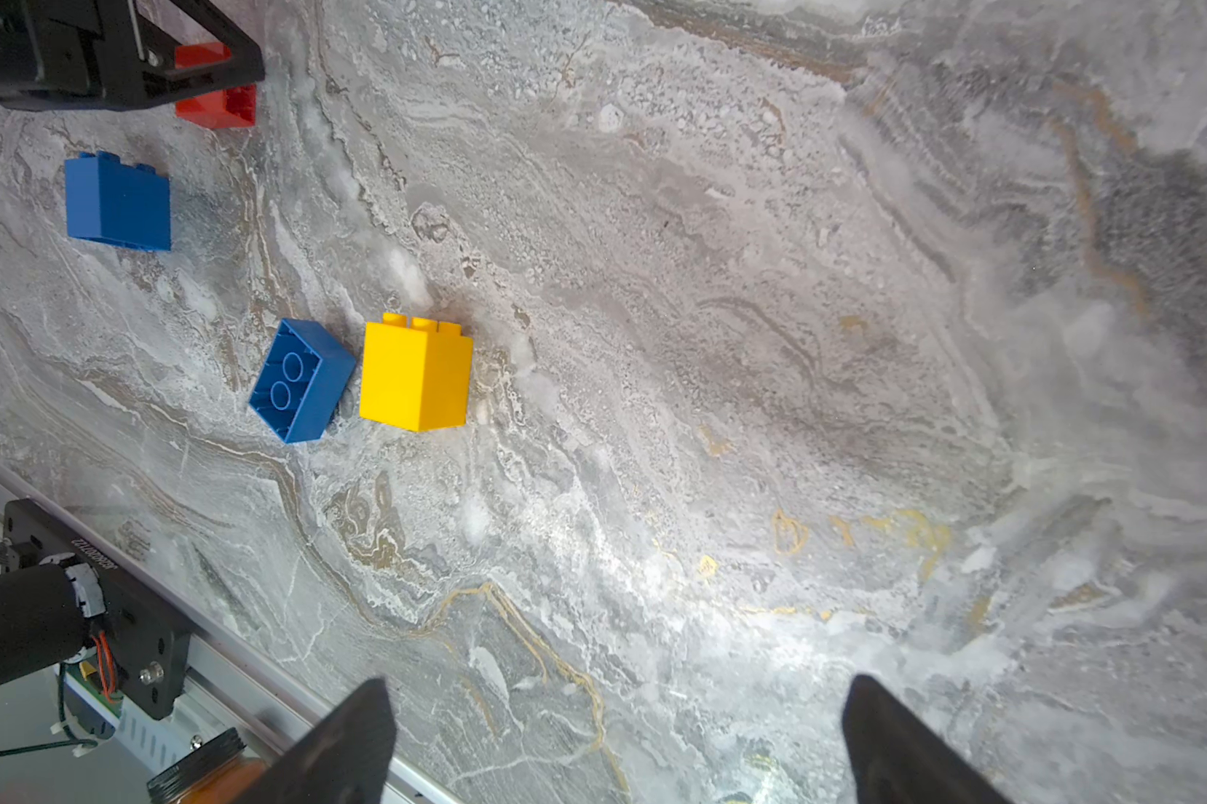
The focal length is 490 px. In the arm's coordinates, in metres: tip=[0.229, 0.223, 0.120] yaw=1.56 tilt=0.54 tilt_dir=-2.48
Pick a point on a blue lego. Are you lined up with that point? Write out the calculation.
Blue lego: pixel (117, 198)
Where the gripper would land: (704, 545)
Error right in the image ~ -0.315 m
Error up in the image ~ 0.158 m
Image right, in the arm's axes = (cos(yaw), sin(yaw)) = (cos(1.56), sin(1.56)) = (0.011, 1.000)
Image up, in the arm's axes = (-sin(yaw), cos(yaw)) = (-1.000, 0.011)
Move = error right * image right + error up * image up = -0.315 * (0.011, 1.000) + 0.158 * (-1.000, 0.011) = (-0.161, -0.313) m
Goal = tip + move = (0.229, 0.223) + (-0.161, -0.313) = (0.068, -0.090) m
Length of the move = sqrt((-0.161)**2 + (-0.313)**2) = 0.352 m
Lined up (within 0.02 m)? 0.352 >= 0.02, so no
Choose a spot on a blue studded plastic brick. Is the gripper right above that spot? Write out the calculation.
Blue studded plastic brick: pixel (306, 371)
Where the gripper would land: (704, 545)
Error right in the image ~ -0.187 m
Error up in the image ~ 0.068 m
Image right, in the arm's axes = (cos(yaw), sin(yaw)) = (cos(1.56), sin(1.56)) = (0.011, 1.000)
Image up, in the arm's axes = (-sin(yaw), cos(yaw)) = (-1.000, 0.011)
Move = error right * image right + error up * image up = -0.187 * (0.011, 1.000) + 0.068 * (-1.000, 0.011) = (-0.070, -0.186) m
Goal = tip + move = (0.229, 0.223) + (-0.070, -0.186) = (0.159, 0.037) m
Length of the move = sqrt((-0.070)**2 + (-0.186)**2) = 0.199 m
Lined up (within 0.02 m)? 0.199 >= 0.02, so no
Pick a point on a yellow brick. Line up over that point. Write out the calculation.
Yellow brick: pixel (418, 359)
Where the gripper would land: (704, 545)
Error right in the image ~ -0.110 m
Error up in the image ~ 0.070 m
Image right, in the arm's axes = (cos(yaw), sin(yaw)) = (cos(1.56), sin(1.56)) = (0.011, 1.000)
Image up, in the arm's axes = (-sin(yaw), cos(yaw)) = (-1.000, 0.011)
Move = error right * image right + error up * image up = -0.110 * (0.011, 1.000) + 0.070 * (-1.000, 0.011) = (-0.071, -0.109) m
Goal = tip + move = (0.229, 0.223) + (-0.071, -0.109) = (0.158, 0.114) m
Length of the move = sqrt((-0.071)**2 + (-0.109)**2) = 0.130 m
Lined up before the move (within 0.02 m)? 0.130 >= 0.02, so no
